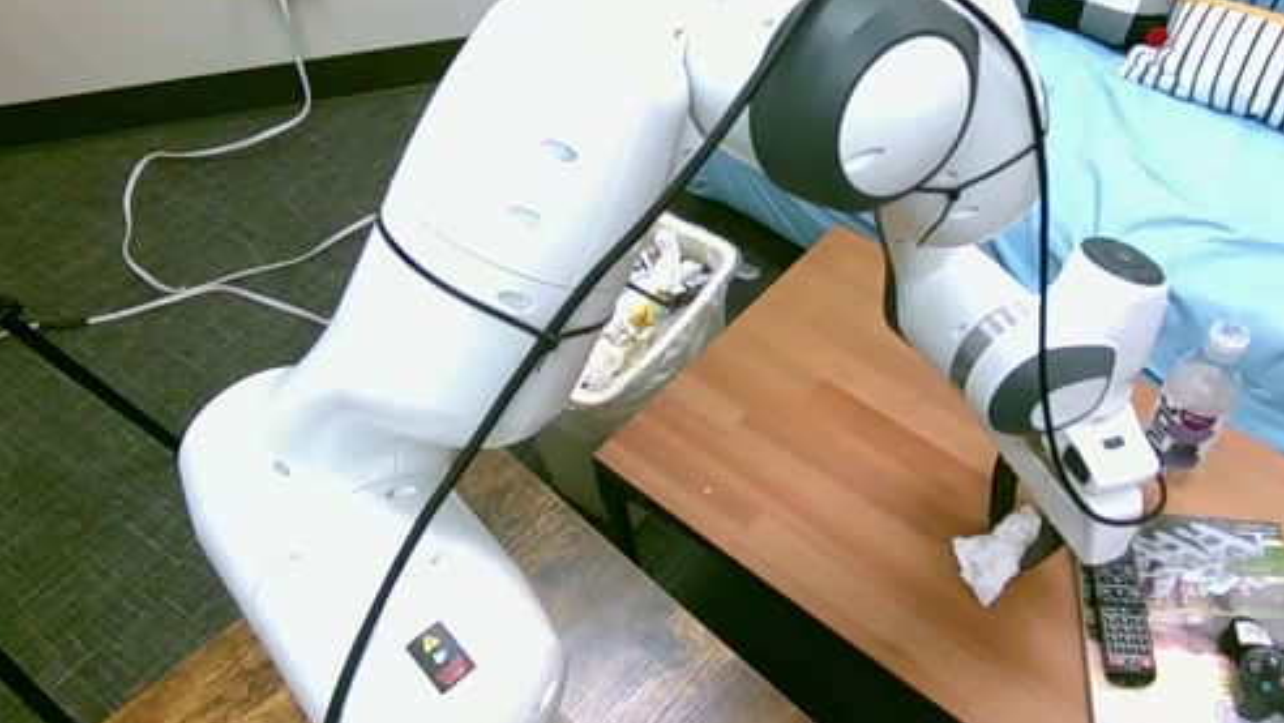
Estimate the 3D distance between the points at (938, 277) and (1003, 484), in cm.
27.7
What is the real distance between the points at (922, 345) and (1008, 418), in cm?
9.1
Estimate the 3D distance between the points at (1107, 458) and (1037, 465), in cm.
9.3
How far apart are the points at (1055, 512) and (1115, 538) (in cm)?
6.0
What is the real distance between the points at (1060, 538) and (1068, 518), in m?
0.056
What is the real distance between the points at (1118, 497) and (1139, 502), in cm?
2.0
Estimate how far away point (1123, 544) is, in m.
0.829
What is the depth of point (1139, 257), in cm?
76.3
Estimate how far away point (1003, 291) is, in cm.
76.5
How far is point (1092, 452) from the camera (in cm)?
80.3
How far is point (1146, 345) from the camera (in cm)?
77.7
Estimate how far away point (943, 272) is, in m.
0.783
